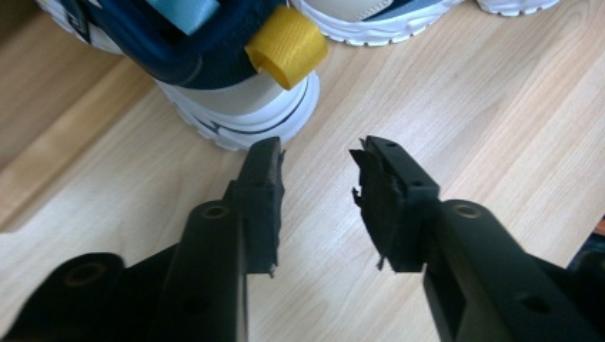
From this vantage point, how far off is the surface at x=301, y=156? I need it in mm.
207 millimeters.

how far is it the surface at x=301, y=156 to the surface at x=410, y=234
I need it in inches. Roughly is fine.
5 inches.

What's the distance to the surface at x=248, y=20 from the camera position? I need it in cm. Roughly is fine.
10 centimeters.

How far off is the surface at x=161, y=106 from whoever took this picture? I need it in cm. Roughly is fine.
20 centimeters.

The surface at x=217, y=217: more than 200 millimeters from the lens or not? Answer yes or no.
No.

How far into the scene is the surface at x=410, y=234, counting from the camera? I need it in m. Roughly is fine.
0.08 meters.

